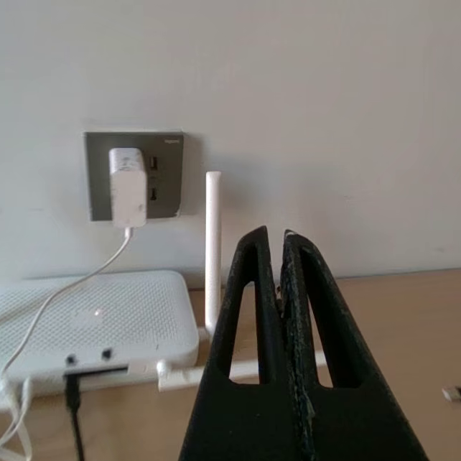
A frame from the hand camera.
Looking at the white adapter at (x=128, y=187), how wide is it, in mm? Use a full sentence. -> The span of the white adapter at (x=128, y=187) from edge to edge is 34 mm.
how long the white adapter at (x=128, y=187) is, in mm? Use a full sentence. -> The actual length of the white adapter at (x=128, y=187) is close to 75 mm.
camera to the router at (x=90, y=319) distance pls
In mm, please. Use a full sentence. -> The distance between the lens and the router at (x=90, y=319) is 443 mm.
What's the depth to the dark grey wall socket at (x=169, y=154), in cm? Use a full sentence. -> The dark grey wall socket at (x=169, y=154) sits 45.9 cm from the camera.
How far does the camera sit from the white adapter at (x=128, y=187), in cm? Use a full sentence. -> The camera is separated from the white adapter at (x=128, y=187) by 42.6 cm.
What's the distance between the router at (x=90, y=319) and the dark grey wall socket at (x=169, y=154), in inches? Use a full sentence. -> The segment joining the router at (x=90, y=319) and the dark grey wall socket at (x=169, y=154) has a length of 7.0 in.
